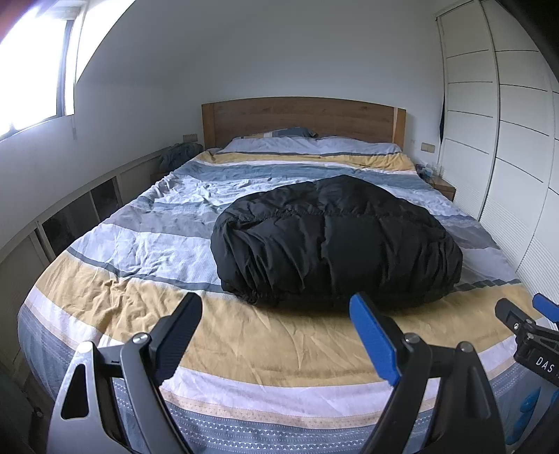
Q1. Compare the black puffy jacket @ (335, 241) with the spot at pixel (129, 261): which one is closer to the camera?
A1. the black puffy jacket @ (335, 241)

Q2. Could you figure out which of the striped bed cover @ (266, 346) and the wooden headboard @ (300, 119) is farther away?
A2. the wooden headboard

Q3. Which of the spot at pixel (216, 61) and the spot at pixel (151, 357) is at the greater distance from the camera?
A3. the spot at pixel (216, 61)

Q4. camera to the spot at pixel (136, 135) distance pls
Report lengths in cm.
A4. 136.4 cm

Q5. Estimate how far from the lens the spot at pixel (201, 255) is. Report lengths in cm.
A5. 52.3 cm

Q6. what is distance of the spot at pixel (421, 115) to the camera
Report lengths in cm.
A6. 145.4 cm

